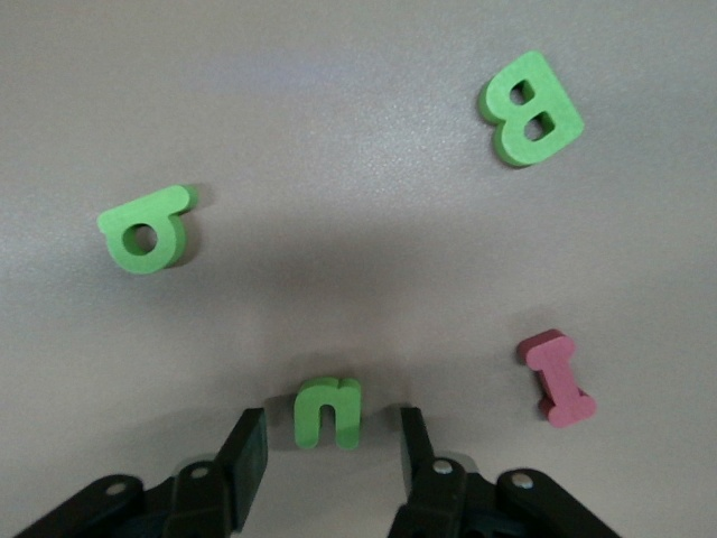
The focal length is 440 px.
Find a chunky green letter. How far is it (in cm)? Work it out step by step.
Pixel: (158, 210)
Opposite edges: (143, 197), (169, 264)
Apparent size = sqrt((169 - 143)^2 + (264 - 197)^2) = 72 px
Physical size: about 2.3 cm
Distance from the camera = focal length * physical size / apparent size = 440 * 2.3 / 72 = 14.1 cm
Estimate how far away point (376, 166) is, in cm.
14.4
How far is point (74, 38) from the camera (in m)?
0.14
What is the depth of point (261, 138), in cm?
14.3
